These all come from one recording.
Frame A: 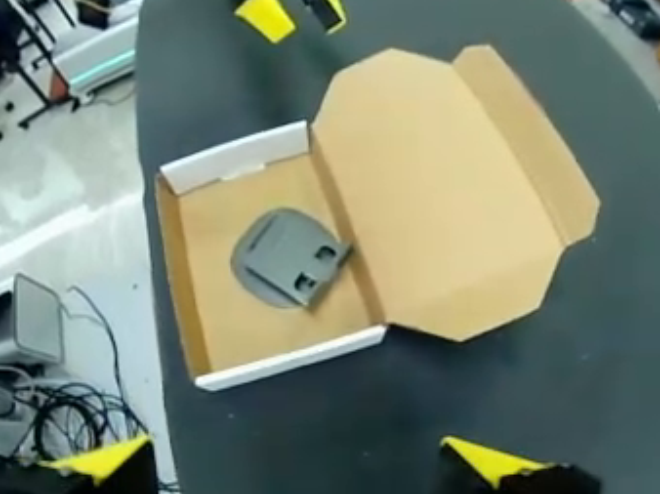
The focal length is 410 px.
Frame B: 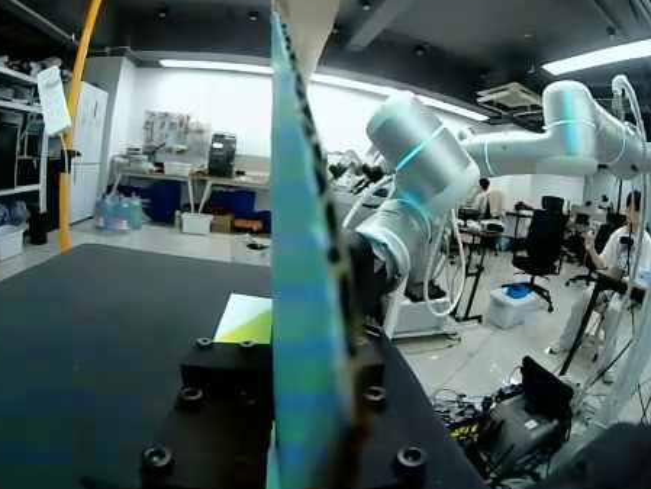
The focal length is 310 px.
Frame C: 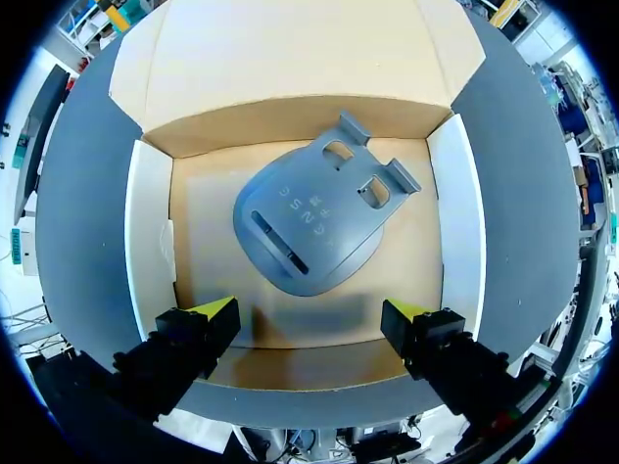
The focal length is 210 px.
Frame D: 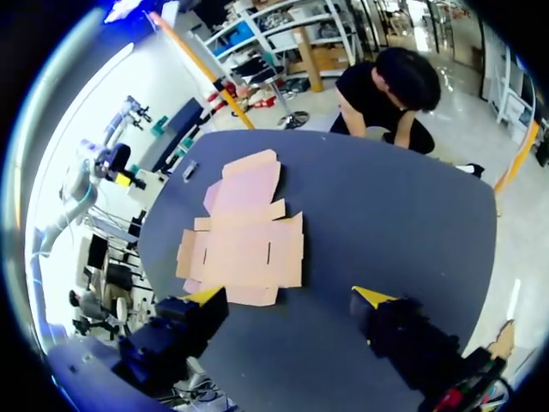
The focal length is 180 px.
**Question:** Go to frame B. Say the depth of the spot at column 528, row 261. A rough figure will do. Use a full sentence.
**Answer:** Seen from the camera, the spot at column 528, row 261 lies at a depth of 268 centimeters.

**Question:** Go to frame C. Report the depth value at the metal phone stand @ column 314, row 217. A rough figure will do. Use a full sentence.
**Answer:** From the look of it, the metal phone stand @ column 314, row 217 is 10 centimeters from the camera.

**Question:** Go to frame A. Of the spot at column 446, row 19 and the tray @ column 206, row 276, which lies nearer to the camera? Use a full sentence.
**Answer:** Between the spot at column 446, row 19 and the tray @ column 206, row 276, the lens is nearest to the tray @ column 206, row 276.

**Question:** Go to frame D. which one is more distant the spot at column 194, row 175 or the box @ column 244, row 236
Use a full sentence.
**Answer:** Ranking the spot at column 194, row 175 and the box @ column 244, row 236 by depth, the farther comes out as the spot at column 194, row 175.

